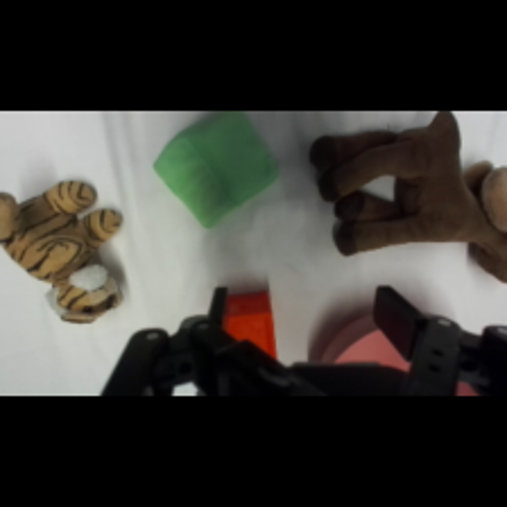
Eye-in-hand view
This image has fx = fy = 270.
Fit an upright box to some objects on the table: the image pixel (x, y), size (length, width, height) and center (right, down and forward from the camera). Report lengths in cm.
1. green cube: [216, 164], [9.5, 7.8, 4.5], [-3.3, -7.9, 25.5] cm

